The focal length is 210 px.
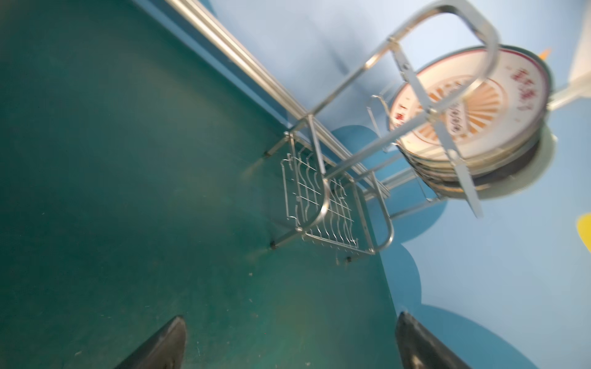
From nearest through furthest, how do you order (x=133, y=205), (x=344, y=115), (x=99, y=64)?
(x=133, y=205), (x=99, y=64), (x=344, y=115)

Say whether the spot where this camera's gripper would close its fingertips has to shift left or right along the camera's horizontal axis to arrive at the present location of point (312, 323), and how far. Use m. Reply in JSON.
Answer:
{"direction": "right", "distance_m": 0.042}

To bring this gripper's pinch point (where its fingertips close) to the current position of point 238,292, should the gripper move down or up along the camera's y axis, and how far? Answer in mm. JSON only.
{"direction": "down", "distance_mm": 84}

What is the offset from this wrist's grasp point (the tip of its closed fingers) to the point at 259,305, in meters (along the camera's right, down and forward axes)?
(-0.054, 0.111, 0.251)

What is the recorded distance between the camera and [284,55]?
0.507 metres

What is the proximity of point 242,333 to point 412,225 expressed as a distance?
29.59 inches

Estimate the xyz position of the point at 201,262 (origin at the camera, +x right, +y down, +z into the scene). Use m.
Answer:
(-0.132, 0.083, 0.303)

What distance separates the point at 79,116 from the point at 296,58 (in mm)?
441

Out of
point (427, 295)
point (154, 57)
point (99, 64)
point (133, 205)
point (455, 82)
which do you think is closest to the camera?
point (133, 205)

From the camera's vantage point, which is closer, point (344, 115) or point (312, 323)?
point (312, 323)

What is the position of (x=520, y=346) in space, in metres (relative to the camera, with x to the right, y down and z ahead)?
(0.616, 0.361, 0.553)

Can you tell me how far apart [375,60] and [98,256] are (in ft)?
1.505

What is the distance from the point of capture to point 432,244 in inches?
29.60

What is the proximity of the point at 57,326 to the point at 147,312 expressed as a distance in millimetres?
70

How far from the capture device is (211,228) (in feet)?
1.095

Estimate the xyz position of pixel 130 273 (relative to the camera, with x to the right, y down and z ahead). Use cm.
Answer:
(-18.7, 7.8, 24.0)

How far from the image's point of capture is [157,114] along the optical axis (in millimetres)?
340

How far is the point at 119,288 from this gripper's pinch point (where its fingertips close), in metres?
0.235

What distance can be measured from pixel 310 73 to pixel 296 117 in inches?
4.28

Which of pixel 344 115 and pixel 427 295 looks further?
pixel 427 295

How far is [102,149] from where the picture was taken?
0.873ft

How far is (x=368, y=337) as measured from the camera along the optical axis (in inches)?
21.37

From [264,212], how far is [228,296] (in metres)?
0.168

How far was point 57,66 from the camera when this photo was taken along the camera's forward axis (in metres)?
0.265

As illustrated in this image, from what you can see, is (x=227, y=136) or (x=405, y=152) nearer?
(x=405, y=152)

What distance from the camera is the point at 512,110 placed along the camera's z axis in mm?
310

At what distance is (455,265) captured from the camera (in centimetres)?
69.2
